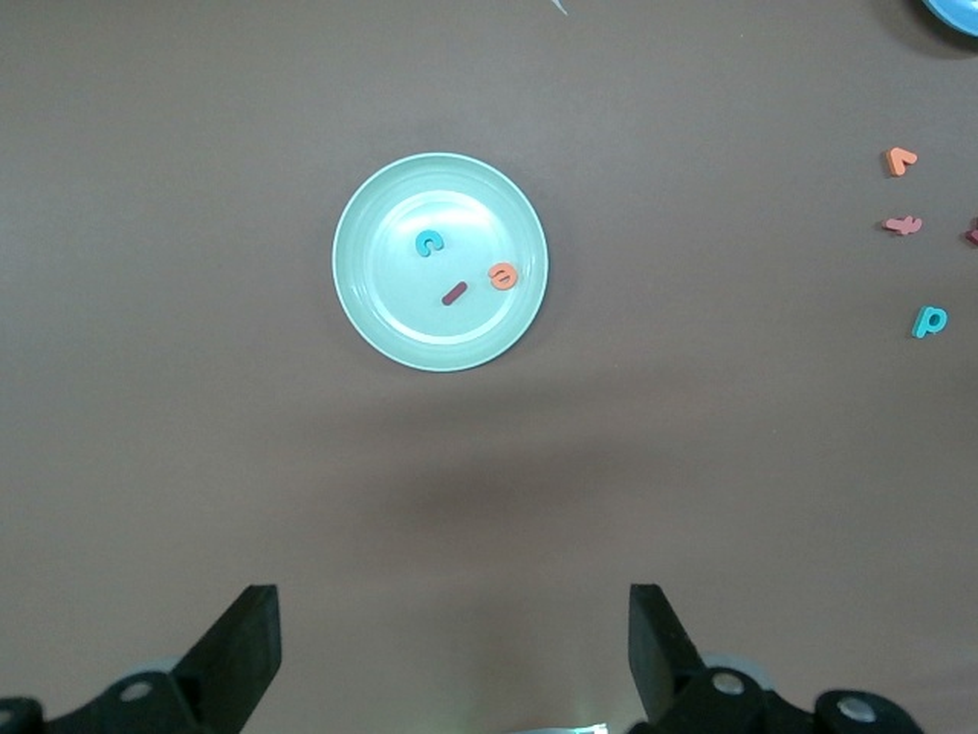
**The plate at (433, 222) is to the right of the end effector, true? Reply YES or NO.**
NO

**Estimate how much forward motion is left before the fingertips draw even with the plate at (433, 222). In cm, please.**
40.7

